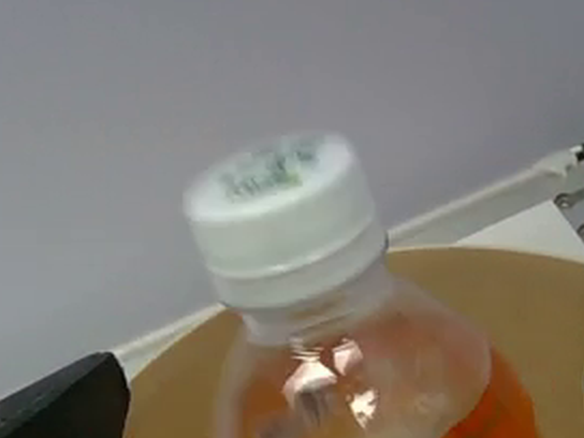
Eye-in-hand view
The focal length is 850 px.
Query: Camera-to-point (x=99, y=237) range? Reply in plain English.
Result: The camera is 48.5 centimetres from point (x=99, y=237).
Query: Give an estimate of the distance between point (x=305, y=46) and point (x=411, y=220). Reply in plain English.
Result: My estimate is 16.9 centimetres.
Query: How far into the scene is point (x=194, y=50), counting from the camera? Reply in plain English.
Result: 41.4 centimetres, roughly.
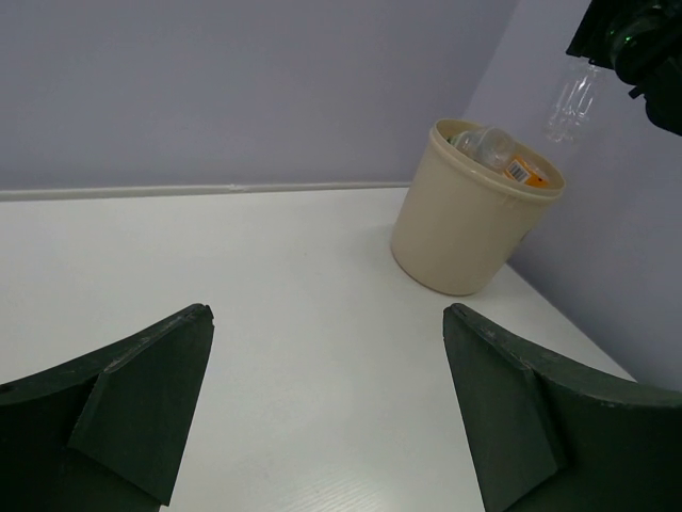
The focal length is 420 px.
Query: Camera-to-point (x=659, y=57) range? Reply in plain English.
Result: The camera is 41.5 centimetres from point (x=659, y=57).
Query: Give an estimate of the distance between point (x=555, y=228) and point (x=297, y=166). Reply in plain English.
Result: My estimate is 56.0 centimetres.
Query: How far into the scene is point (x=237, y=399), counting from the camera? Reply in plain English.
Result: 47.4 centimetres, roughly.
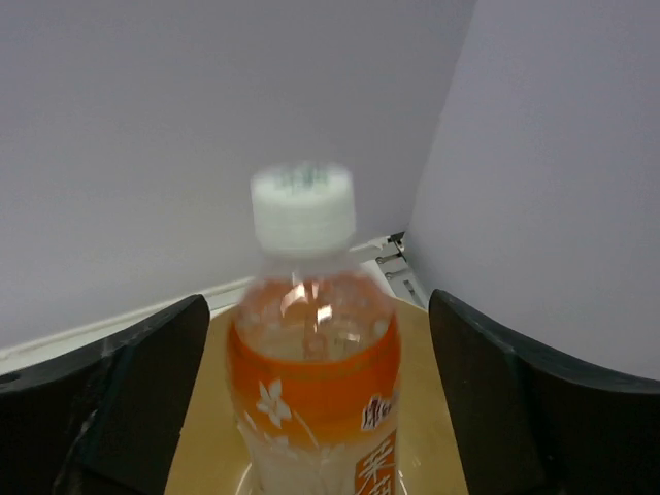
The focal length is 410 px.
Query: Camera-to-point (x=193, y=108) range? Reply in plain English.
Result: The camera is 34.4 centimetres from point (x=193, y=108).
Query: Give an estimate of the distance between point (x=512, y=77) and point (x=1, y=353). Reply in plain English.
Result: My estimate is 63.5 centimetres.
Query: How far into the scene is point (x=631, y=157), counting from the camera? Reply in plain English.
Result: 26.0 centimetres, roughly.
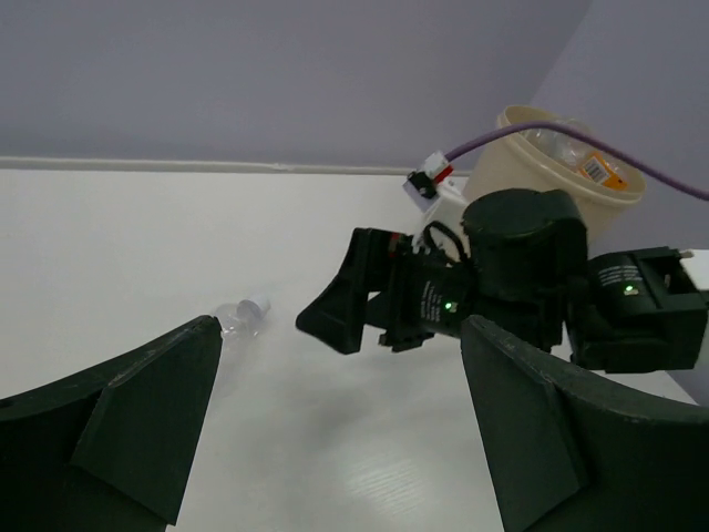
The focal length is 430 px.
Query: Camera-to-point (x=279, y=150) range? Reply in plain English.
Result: The camera is 80.8 centimetres from point (x=279, y=150).
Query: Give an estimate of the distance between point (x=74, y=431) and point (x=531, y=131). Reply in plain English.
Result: My estimate is 65.1 centimetres.
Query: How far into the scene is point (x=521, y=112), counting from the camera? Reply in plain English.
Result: 69.5 centimetres, roughly.
